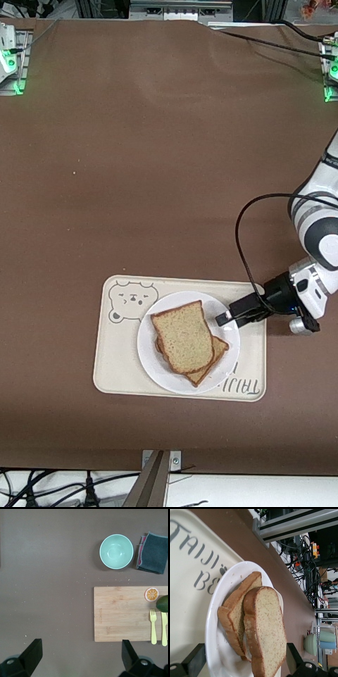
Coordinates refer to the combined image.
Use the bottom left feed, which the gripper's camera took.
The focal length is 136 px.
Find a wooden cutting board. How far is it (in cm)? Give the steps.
Position in the image: (133, 614)
Edges: (134, 586), (134, 641)
Apparent size = 641 - 586 = 55 px
Actual size ≈ 23.7 cm
Distance from the camera = focal length * actual size / apparent size = 136 * 23.7 / 55 = 58.6 cm
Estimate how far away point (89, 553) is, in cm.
53.2
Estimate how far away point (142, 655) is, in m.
0.61
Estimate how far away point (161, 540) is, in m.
0.51
